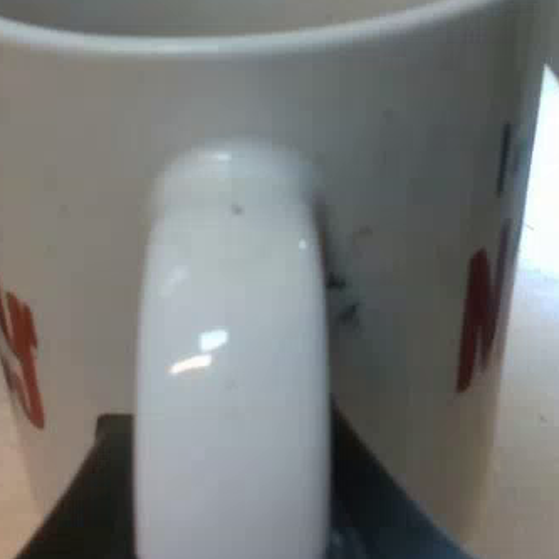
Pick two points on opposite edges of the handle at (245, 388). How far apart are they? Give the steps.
Actual size ≈ 1.7 cm
Edge pixels: (138, 388), (329, 388)
Size in the image = 329 - 138 = 191 px
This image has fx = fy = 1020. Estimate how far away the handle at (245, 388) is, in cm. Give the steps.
Distance from the camera = focal length × actual size / size in the image = 1020 × 1.7 / 191 = 9.1 cm
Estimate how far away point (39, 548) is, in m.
0.080
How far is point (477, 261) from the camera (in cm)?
13.8
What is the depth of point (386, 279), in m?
0.128
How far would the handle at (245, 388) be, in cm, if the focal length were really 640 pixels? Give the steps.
Distance from the camera = focal length × actual size / size in the image = 640 × 1.7 / 191 = 5.7 cm
